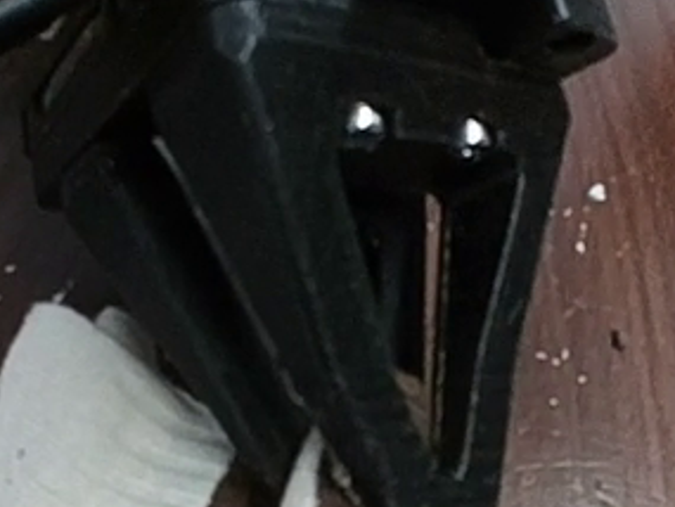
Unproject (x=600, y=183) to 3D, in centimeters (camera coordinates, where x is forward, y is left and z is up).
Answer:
(21.0, -7.1, 2.0)

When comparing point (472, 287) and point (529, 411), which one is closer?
point (472, 287)

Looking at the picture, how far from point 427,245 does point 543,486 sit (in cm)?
5.2

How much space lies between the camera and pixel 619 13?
0.967 ft

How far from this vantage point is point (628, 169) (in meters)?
0.217

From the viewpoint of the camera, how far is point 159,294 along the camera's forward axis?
0.118 metres

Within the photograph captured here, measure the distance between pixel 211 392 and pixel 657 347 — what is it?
0.342 feet

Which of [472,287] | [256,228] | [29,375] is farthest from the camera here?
[29,375]

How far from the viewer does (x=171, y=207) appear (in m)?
0.120

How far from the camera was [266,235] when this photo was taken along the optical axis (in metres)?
0.094

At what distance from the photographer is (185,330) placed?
117mm

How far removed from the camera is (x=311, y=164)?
9.2 cm

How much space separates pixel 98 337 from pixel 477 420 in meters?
0.079

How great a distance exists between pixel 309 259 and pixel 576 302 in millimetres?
101

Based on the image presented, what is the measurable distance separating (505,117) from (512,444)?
0.214 feet

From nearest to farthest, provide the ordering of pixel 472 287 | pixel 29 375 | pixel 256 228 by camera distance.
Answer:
pixel 256 228
pixel 472 287
pixel 29 375

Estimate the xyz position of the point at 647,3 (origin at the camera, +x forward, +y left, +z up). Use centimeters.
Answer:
(30.8, -12.8, 10.8)

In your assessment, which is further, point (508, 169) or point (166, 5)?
point (508, 169)

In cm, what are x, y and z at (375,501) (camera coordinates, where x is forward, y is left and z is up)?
(10.0, -0.5, -3.2)

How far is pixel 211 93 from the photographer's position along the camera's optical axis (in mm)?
93

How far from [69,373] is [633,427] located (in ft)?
0.369

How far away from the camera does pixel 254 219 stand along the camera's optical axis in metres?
0.095
